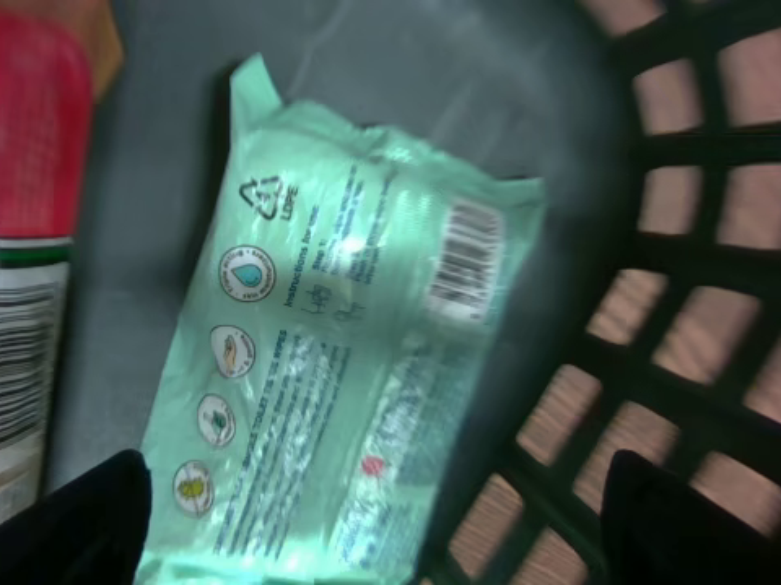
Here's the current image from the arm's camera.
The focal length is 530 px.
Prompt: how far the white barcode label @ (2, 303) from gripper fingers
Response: roughly 7.6 centimeters

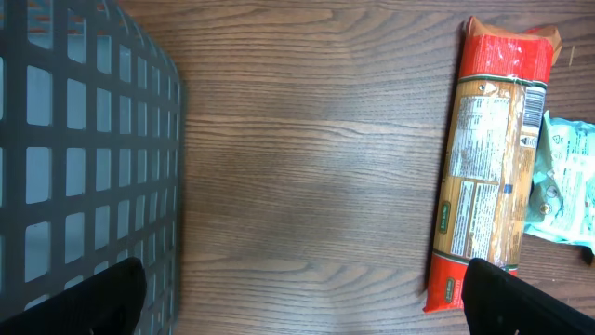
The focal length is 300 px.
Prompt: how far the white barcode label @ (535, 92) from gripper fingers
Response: roughly 31.8 centimeters

